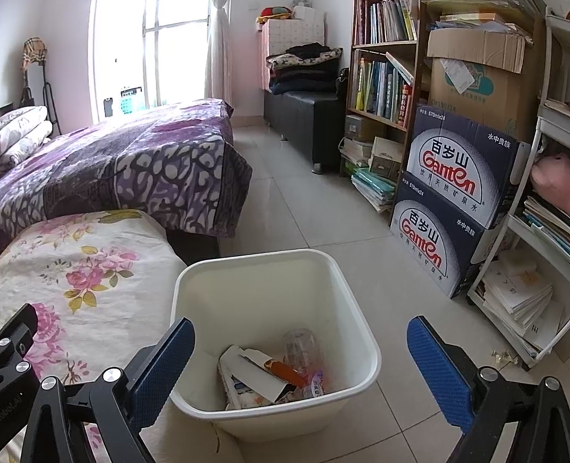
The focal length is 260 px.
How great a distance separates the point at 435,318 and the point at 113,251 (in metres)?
0.739

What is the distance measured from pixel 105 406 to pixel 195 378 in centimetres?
27.9

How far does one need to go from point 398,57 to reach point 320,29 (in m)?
1.357

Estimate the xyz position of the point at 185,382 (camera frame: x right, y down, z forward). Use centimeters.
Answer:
(-11.2, 16.2, 23.8)

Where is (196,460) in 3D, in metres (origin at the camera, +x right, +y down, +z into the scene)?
(-0.098, 0.232, 0.180)

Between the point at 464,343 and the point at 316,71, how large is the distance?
1.788 metres

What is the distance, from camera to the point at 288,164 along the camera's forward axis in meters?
1.453

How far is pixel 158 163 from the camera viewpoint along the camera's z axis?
55.6 centimetres

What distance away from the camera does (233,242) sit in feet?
2.782

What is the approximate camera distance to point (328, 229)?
2.978 feet

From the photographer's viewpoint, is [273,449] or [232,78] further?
[232,78]

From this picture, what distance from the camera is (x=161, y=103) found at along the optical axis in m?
2.196

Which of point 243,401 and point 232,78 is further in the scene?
point 232,78

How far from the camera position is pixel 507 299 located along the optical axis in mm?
458

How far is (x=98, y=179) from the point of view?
1.719ft

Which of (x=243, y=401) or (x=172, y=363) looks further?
(x=243, y=401)

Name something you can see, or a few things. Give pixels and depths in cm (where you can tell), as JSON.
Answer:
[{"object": "white plastic trash bin", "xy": [357, 323], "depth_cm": 27.9}, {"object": "clear plastic bottle", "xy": [300, 346]}, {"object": "torn paper box", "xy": [256, 368], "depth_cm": 40.0}]

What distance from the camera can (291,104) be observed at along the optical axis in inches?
56.12
